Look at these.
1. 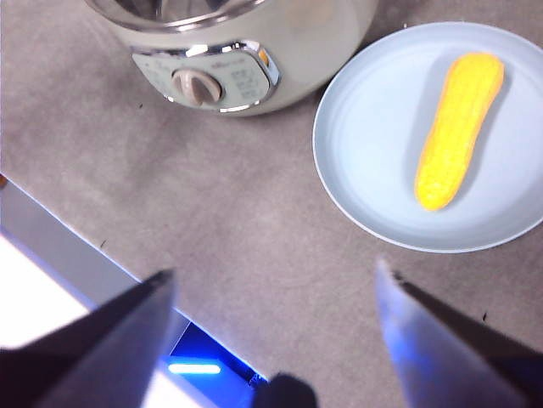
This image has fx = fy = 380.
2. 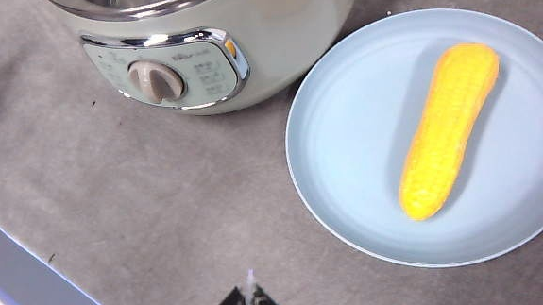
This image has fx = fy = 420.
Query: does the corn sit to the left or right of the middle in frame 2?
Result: right
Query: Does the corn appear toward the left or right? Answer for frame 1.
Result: right
